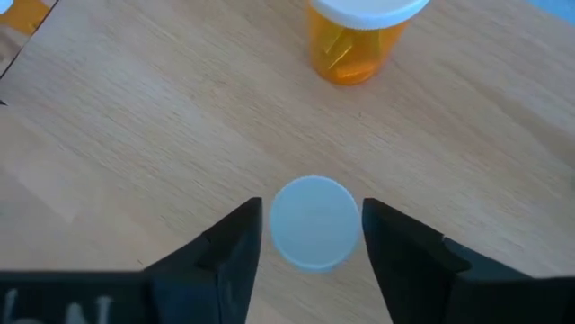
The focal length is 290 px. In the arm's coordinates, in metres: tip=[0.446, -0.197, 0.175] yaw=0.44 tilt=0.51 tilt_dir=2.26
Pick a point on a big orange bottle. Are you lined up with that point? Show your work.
Big orange bottle: at (356, 26)
Spot straight below the gripper: (315, 207)
Error right in the picture ≈ 0.014 m
Error up in the picture ≈ 0.053 m
Picture right, in the arm's axes = (cos(yaw), sin(yaw)) = (cos(0.44), sin(0.44)) = (0.905, 0.426)
Picture up, in the arm's axes = (-sin(yaw), cos(yaw)) = (-0.426, 0.905)
Move = error right * picture right + error up * picture up = 0.014 * (0.905, 0.426) + 0.053 * (-0.426, 0.905) = (-0.010, 0.054) m
Target = tip + move = (0.446, -0.197) + (-0.010, 0.054) = (0.436, -0.143) m
Length of the move = sqrt((-0.010)^2 + 0.054^2) = 0.055 m
Lined up (within 0.02 m)? 0.055 >= 0.02, so no
